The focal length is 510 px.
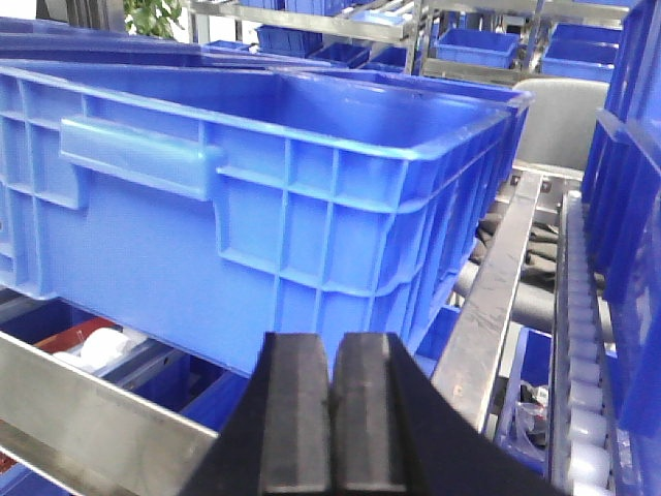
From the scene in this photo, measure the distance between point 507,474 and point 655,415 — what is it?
0.28 metres

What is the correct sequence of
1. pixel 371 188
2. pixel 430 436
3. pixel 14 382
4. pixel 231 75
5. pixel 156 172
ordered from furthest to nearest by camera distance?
pixel 231 75
pixel 14 382
pixel 156 172
pixel 371 188
pixel 430 436

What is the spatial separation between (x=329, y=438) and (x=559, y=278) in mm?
602

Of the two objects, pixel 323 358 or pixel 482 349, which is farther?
pixel 482 349

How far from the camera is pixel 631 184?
49.4cm

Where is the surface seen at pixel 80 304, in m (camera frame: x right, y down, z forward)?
(-0.179, 0.052, 0.369)

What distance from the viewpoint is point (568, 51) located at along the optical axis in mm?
2267

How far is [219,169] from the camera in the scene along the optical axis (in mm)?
268

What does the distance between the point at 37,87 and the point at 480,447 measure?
1.062ft

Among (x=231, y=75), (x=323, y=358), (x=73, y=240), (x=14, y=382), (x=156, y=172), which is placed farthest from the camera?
(x=231, y=75)

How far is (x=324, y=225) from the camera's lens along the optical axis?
26.0 cm

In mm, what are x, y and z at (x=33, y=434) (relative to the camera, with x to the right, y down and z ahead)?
(-181, 124, 315)

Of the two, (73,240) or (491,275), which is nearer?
(73,240)

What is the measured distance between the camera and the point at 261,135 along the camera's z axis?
0.836 ft

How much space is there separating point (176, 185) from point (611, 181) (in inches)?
19.15

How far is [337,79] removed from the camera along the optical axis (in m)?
0.64

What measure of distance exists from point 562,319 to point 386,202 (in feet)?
1.08

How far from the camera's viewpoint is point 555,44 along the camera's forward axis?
7.462 ft

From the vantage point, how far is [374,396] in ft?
0.30

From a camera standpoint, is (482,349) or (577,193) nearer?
(482,349)

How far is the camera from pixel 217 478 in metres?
0.07

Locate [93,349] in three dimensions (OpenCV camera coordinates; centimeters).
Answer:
(-15.5, 7.8, 33.7)

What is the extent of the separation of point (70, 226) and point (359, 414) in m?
0.32
